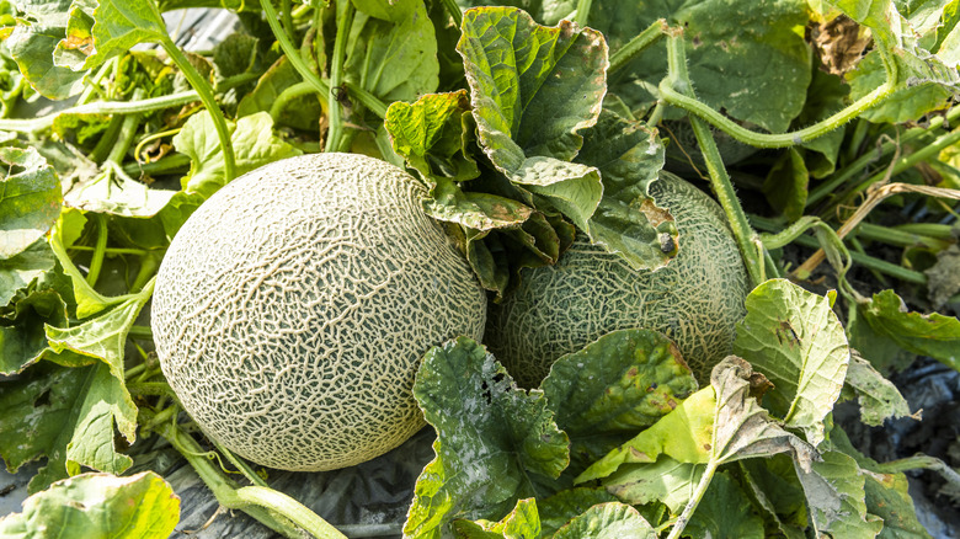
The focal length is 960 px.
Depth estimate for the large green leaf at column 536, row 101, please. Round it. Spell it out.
forty-four centimetres
